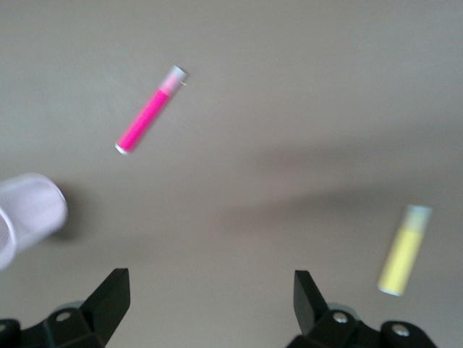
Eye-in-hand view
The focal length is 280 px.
Input: The yellow pen @ <404, 249>, length end to end? Roughly is fine.
Output: About 0.14 m
Input: Hey, how wide's the yellow pen @ <404, 249>? Roughly is fine.
Output: About 0.04 m
Input: I want to know how far the magenta-pink pen @ <151, 111> is from the camera. Roughly is fine.
Output: About 0.36 m
Input: Which is closer to where the photo was taken from, the yellow pen @ <404, 249> or the holder?
Output: The holder
